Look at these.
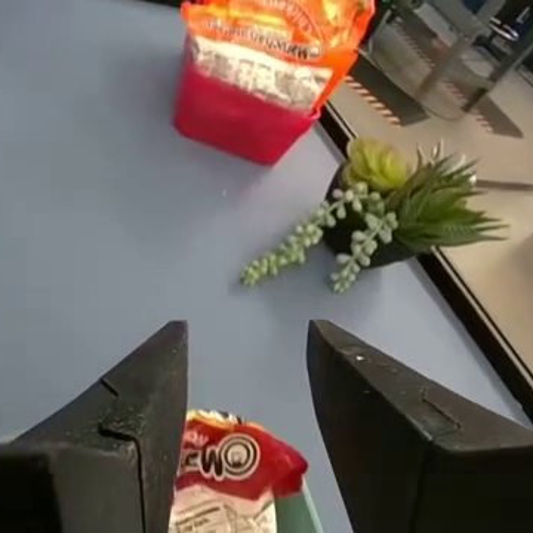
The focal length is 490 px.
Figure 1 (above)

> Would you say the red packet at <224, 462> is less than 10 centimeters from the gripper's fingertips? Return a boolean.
True
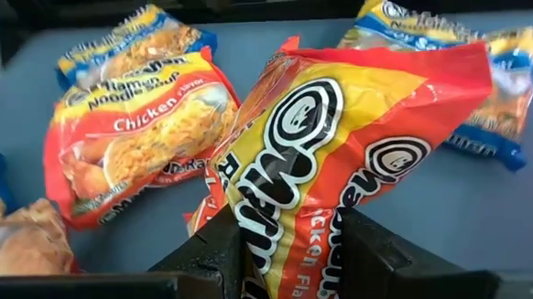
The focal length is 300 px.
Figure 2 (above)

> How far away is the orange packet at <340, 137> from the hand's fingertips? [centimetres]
4.5 centimeters
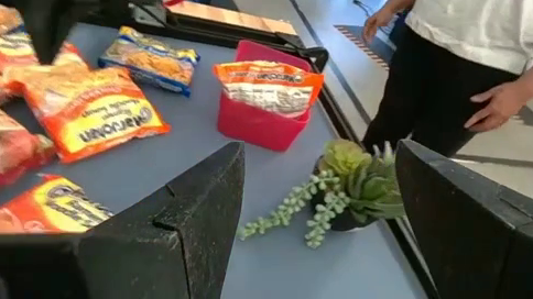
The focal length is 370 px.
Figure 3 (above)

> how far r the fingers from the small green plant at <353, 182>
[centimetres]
29.9 centimeters
